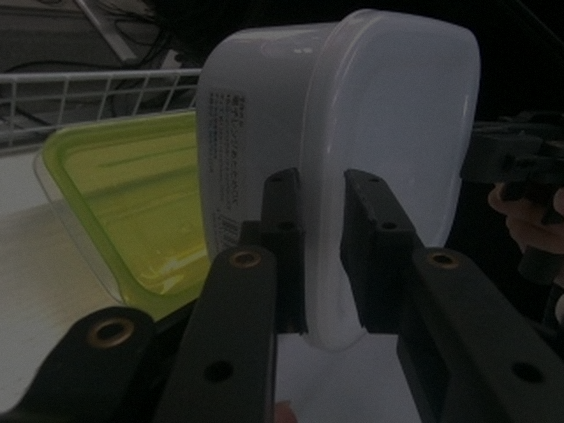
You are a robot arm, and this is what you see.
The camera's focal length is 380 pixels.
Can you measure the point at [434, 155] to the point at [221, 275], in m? ~0.148 m.
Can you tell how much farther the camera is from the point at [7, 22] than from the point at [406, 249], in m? ~1.362 m.
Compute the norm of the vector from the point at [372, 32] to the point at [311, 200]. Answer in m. ~0.053 m.
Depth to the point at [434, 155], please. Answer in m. ~0.184 m.
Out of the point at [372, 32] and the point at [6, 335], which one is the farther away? The point at [6, 335].
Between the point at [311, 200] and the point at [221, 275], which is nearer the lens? The point at [221, 275].
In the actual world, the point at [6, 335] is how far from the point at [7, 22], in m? ~1.719 m.
